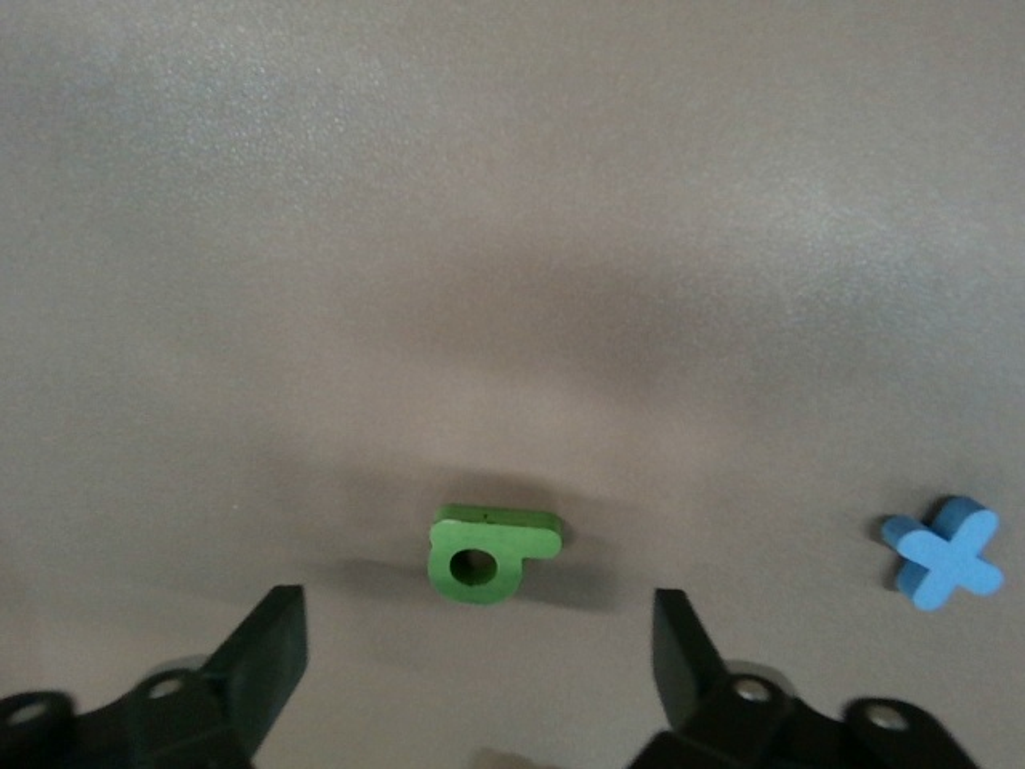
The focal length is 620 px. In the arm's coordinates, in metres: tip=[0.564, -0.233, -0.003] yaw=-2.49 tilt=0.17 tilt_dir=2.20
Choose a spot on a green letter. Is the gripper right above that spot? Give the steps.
Green letter: pixel (489, 555)
Where the gripper would land: (479, 618)
Error right in the picture ≈ 0.003 m
Error up in the picture ≈ 0.020 m
Picture right, in the arm's axes = (cos(yaw), sin(yaw)) = (cos(-2.49), sin(-2.49)) = (-0.795, -0.606)
Picture up, in the arm's axes = (-sin(yaw), cos(yaw)) = (0.606, -0.795)
Move = error right · picture right + error up · picture up = 0.003 · (-0.795, -0.606) + 0.020 · (0.606, -0.795) = (0.010, -0.018) m
Goal = tip + move = (0.564, -0.233) + (0.010, -0.018) = (0.574, -0.251) m
Length of the move = √(0.010² + (-0.018)²) = 0.021 m
Lined up (within 0.02 m)? 0.021 ≥ 0.02, so no
